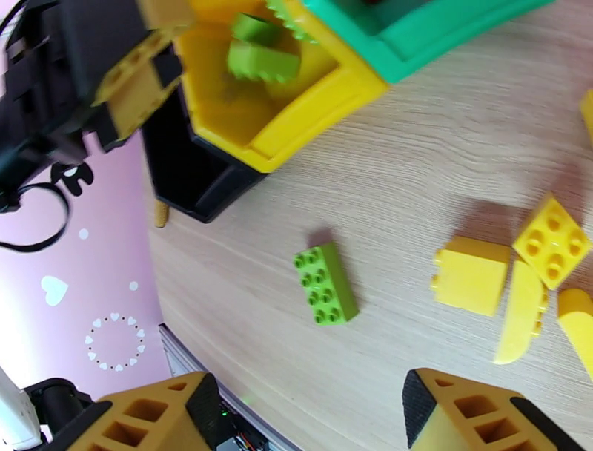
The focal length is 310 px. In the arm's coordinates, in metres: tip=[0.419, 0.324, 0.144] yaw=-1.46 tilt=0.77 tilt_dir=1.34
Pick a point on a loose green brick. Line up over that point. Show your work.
Loose green brick: at (325, 284)
Where the gripper would land: (434, 288)
Error right in the picture ≈ -0.089 m
Error up in the picture ≈ -0.025 m
Picture right, in the arm's axes = (cos(yaw), sin(yaw)) = (cos(-1.46), sin(-1.46)) = (0.111, -0.994)
Picture up, in the arm's axes = (-sin(yaw), cos(yaw)) = (0.994, 0.111)
Move = error right · picture right + error up · picture up = -0.089 · (0.111, -0.994) + (-0.025) · (0.994, 0.111) = (-0.035, 0.086) m
Target = tip + move = (0.419, 0.324) + (-0.035, 0.086) = (0.384, 0.410) m
Length of the move = √((-0.035)² + 0.086²) = 0.093 m
Lined up to begin with (within 0.02 m)? 0.093 ≥ 0.02, so no
